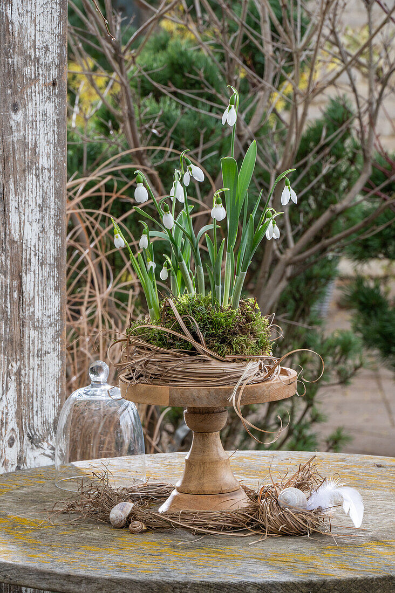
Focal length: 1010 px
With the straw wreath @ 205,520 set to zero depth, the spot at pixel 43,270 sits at 0.39 metres.
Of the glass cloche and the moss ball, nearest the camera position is the moss ball.
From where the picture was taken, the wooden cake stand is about 1.14 metres away.
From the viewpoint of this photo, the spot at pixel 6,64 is 1.42 metres away.
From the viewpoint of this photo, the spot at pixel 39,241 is 1.46 metres away.
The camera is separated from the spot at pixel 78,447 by 1.31 metres.
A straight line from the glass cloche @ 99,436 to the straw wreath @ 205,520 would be 0.27 metres long.
